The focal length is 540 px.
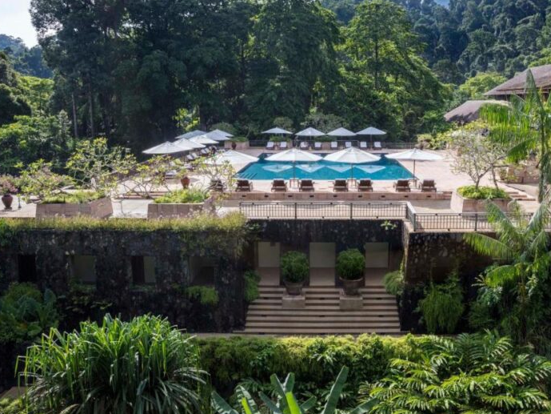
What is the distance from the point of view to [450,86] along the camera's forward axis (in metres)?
66.5

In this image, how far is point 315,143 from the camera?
40.8m

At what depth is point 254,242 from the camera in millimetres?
20748

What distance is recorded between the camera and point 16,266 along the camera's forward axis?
20.0 m

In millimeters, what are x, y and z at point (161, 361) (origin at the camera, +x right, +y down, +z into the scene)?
(-2313, 3168, 11591)

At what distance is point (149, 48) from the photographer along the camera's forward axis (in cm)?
4458

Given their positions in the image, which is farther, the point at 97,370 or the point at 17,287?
the point at 17,287

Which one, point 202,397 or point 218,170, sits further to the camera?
point 218,170

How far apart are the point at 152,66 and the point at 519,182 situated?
2776 centimetres

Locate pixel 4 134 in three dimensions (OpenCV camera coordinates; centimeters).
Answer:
(-1859, -500, 3905)

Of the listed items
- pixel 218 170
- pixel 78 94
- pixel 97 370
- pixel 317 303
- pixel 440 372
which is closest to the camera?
pixel 97 370

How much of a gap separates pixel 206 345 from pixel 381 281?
25.0 feet

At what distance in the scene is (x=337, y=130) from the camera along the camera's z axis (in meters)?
39.2

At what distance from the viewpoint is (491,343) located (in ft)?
48.0

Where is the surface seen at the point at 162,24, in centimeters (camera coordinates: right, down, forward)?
(-919, -1495, 4490)

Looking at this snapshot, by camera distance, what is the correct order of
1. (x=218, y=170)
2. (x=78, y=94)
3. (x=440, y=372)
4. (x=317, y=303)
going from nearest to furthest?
(x=440, y=372) → (x=317, y=303) → (x=218, y=170) → (x=78, y=94)

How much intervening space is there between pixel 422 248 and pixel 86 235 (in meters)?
11.4

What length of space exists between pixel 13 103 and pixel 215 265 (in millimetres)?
32755

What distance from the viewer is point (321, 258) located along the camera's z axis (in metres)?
21.9

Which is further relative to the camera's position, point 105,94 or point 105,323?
point 105,94

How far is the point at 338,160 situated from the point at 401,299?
8.63 metres

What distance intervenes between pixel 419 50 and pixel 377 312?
1634 inches

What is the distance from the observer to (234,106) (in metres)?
48.8
